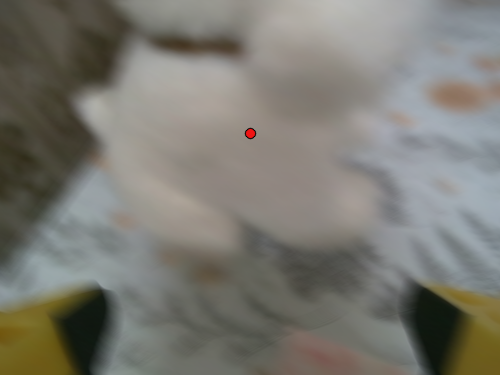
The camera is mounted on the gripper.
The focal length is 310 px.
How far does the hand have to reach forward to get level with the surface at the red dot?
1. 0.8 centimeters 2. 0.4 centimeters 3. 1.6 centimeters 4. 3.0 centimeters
4
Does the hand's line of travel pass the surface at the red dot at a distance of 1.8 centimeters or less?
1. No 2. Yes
1
